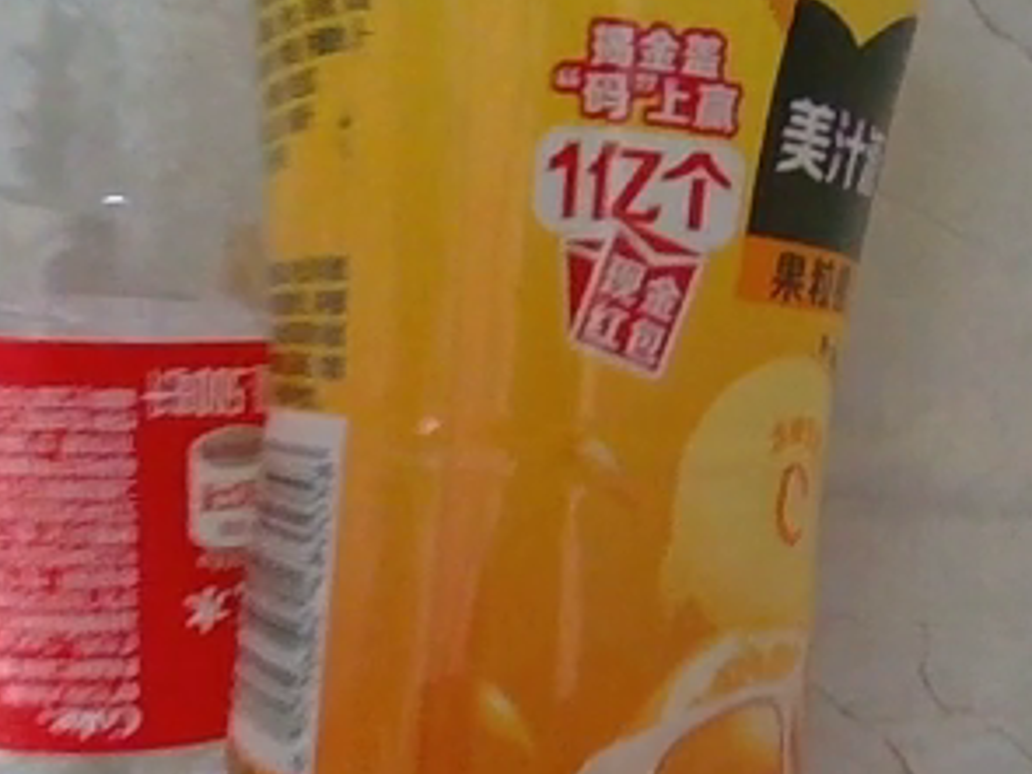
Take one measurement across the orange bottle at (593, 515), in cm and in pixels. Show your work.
Real size ≈ 5.1 cm
Edges: (260, 502), (815, 525)
Apparent size = √((815 − 260)² + (525 − 502)²) = 555 px
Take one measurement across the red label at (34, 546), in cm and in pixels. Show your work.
Real size ≈ 4.4 cm
Edges: (24, 751), (45, 342)
Apparent size = √((45 − 24)² + (751 − 342)²) = 410 px
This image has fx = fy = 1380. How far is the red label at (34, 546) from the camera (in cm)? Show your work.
Depth = focal length × real size / apparent size = 1380 × 4.4 / 410 = 14.8 cm
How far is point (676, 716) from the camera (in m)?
0.118
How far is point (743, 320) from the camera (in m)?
0.114
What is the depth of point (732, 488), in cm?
11.7
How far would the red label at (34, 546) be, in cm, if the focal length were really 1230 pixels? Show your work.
Depth = focal length × real size / apparent size = 1230 × 4.4 / 410 = 13.2 cm
